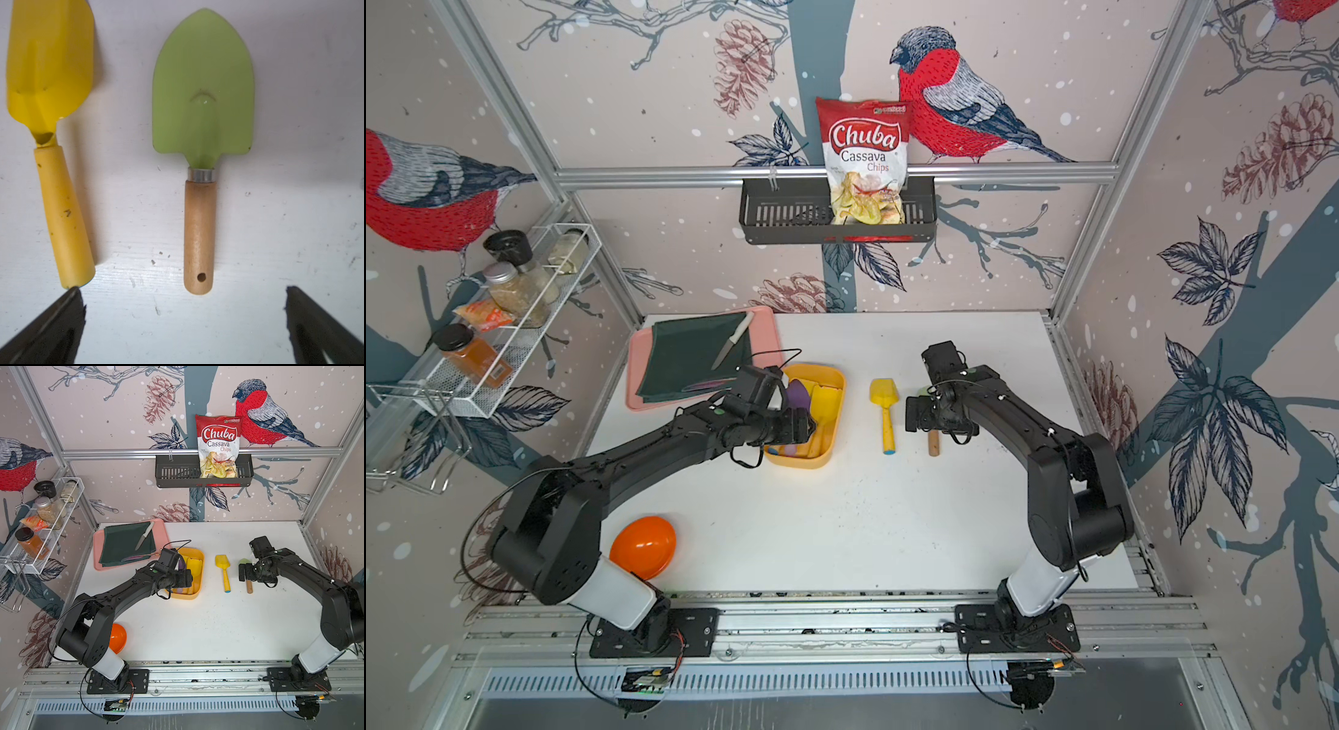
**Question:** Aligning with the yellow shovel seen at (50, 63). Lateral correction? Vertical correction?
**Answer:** left 83 mm; up 92 mm

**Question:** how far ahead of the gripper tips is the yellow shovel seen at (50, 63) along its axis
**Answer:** 81 mm

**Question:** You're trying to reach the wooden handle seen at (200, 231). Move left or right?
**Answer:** right

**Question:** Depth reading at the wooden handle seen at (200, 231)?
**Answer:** 141 mm

